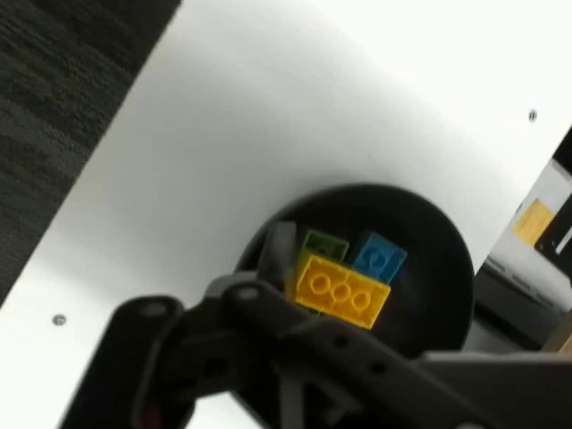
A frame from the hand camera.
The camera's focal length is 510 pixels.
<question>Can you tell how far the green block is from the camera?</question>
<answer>Roughly 14 inches</answer>
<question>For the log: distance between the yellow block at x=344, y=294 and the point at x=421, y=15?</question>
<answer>Roughly 8 inches</answer>
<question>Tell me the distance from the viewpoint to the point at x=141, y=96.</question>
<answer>Roughly 13 inches</answer>
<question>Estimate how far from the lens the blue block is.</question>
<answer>Roughly 14 inches</answer>
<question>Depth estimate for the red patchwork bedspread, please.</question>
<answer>Red patchwork bedspread not found</answer>
